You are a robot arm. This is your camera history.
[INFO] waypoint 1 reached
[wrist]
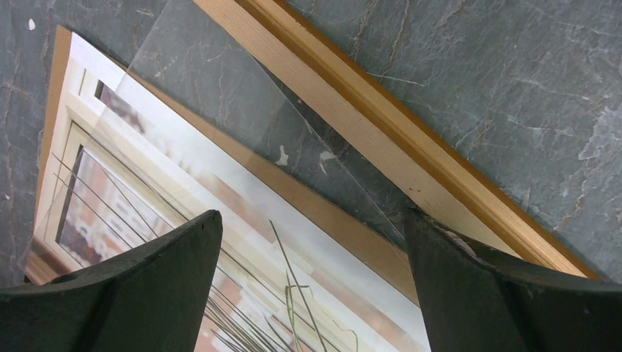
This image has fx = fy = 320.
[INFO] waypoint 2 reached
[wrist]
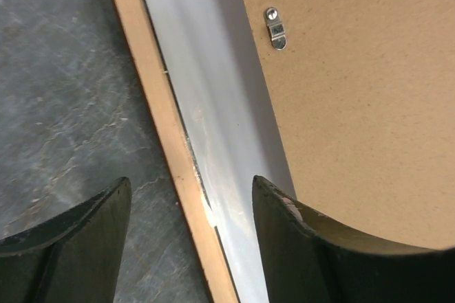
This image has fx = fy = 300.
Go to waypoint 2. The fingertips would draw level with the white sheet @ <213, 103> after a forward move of nine centimetres.
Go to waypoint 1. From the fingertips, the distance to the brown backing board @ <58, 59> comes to twenty-one centimetres.
